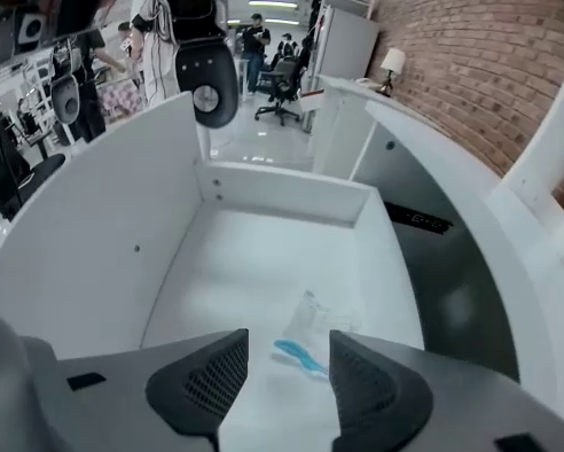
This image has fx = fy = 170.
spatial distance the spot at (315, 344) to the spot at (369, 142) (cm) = 30.2
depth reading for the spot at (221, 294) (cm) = 21.5
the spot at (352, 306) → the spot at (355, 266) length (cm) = 7.0
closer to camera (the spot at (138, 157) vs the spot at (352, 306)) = spot at (138, 157)
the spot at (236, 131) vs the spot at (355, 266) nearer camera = spot at (355, 266)
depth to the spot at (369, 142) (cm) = 24.5
